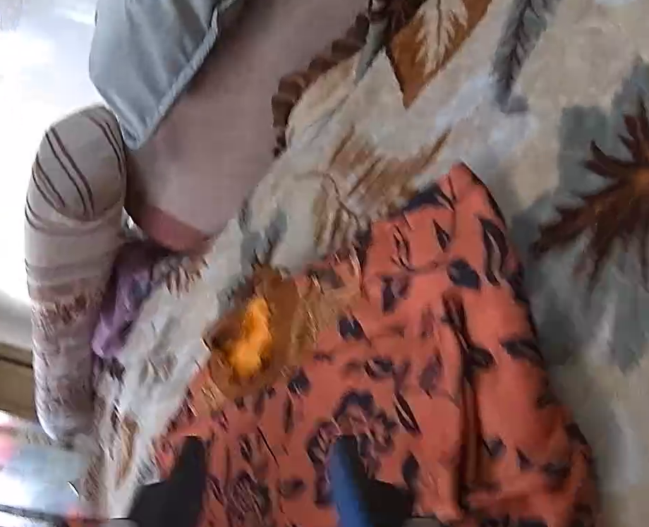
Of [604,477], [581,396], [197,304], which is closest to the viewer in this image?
[604,477]

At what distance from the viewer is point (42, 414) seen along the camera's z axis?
0.790 meters

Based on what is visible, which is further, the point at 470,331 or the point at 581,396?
the point at 470,331

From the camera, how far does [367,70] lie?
0.408m

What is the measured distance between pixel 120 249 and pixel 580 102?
28.32 inches

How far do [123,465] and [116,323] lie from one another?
0.841ft

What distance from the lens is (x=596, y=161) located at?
0.661 ft

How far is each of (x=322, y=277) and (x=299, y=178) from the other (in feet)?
0.519

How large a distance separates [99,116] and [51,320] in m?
0.349

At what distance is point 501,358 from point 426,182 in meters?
0.151

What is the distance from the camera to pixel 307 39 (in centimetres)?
44.8

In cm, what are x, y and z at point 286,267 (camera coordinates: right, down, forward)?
(-3.8, 0.4, 43.5)

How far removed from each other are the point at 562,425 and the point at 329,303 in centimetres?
20.4

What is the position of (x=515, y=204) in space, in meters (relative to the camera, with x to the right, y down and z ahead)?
(0.115, -0.038, 0.242)

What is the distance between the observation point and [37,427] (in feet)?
3.528

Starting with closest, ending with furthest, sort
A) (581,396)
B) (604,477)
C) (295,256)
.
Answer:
1. (604,477)
2. (581,396)
3. (295,256)

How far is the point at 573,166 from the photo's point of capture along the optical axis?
0.214 metres

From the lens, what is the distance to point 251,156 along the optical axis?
0.560m

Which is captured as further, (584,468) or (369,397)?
(369,397)

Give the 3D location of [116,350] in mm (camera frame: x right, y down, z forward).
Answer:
(-390, 157, 739)

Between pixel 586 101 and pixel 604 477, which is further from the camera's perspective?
pixel 586 101

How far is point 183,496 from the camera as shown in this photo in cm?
8.5

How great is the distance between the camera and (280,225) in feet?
1.550
